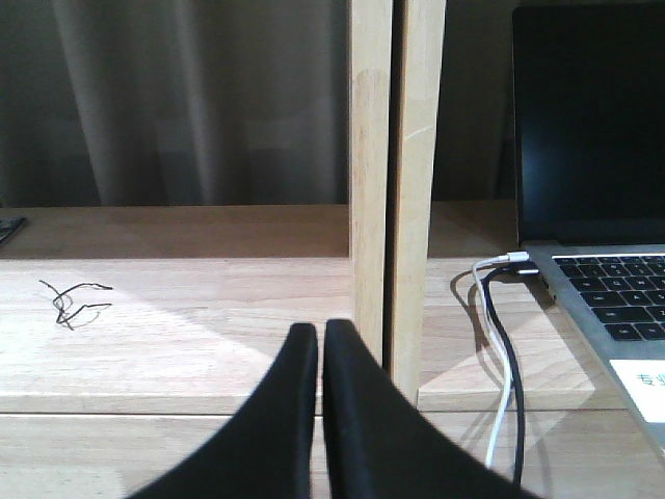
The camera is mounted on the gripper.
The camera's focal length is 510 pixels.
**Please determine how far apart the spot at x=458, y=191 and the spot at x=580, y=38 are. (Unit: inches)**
9.1 inches.

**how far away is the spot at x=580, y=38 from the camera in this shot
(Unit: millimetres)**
471 millimetres.

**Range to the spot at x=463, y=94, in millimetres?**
601 millimetres.

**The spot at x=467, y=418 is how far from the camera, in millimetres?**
340 millimetres.

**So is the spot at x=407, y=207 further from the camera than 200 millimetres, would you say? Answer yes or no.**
Yes.

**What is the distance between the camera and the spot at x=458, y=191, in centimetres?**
65.4 centimetres.

